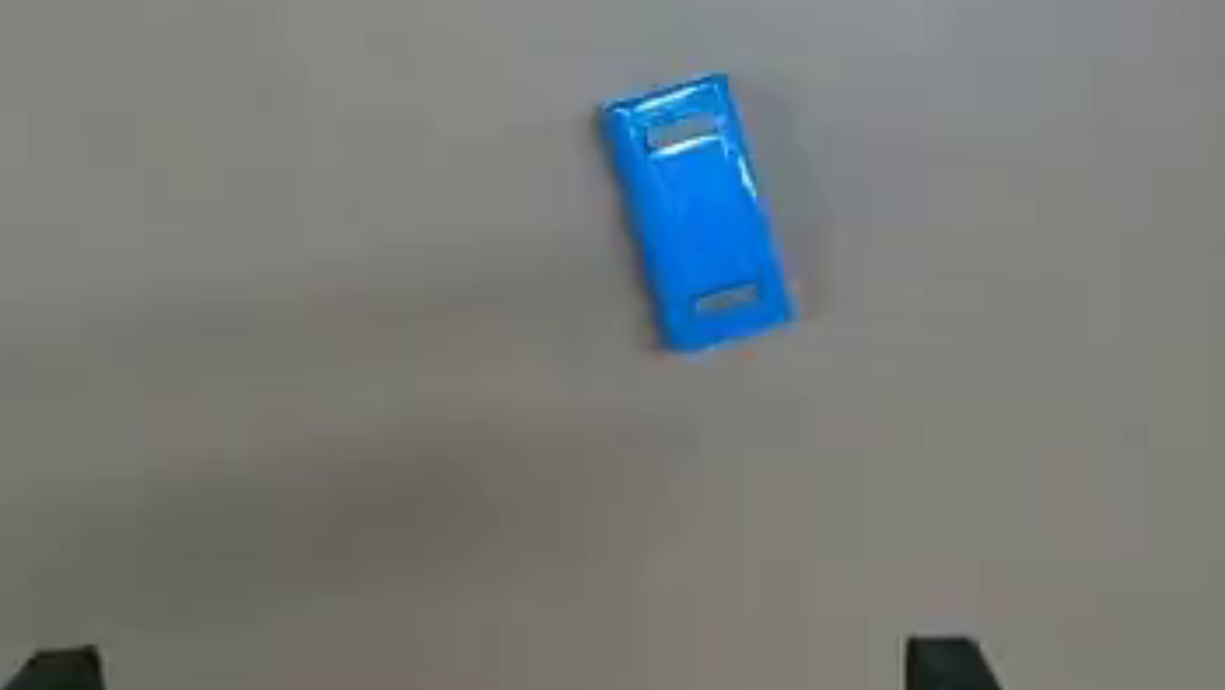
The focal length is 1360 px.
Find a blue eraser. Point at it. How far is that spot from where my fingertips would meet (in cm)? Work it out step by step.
Where the fingertips would meet: pixel (518, 649), depth ≈ 15.6 cm
Blue eraser: pixel (684, 169), depth ≈ 55.9 cm
Forward = object depth − fingertip depth = 55.9 − 15.6 = 40.3 cm
Right of the fingertips ≈ 4.6 cm
Down from the fingertips ≈ -5.6 cm
Straight-line distance = √(forward² + right² + down²) = √(40.3² + 4.6² + (-5.6)²) = 40.9 cm
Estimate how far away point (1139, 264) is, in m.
0.59
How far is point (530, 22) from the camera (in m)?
0.59
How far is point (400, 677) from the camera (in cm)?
60.2
